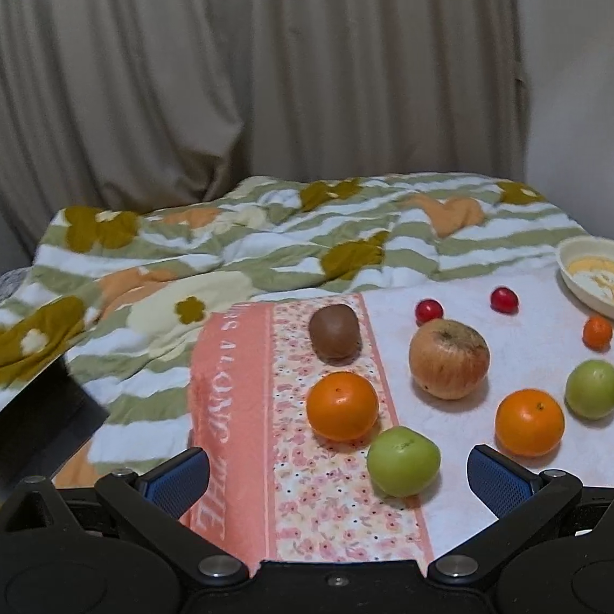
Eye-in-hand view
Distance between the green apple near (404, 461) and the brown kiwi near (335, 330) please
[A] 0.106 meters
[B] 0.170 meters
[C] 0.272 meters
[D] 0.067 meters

B

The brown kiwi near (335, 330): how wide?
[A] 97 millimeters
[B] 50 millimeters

B

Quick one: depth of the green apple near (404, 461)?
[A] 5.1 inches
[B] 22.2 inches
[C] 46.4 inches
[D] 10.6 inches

D

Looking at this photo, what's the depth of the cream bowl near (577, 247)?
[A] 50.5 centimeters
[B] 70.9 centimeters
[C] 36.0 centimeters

A

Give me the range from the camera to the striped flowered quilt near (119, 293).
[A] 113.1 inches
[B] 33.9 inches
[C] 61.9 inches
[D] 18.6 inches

B

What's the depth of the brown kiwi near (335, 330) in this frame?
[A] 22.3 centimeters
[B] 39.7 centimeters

B

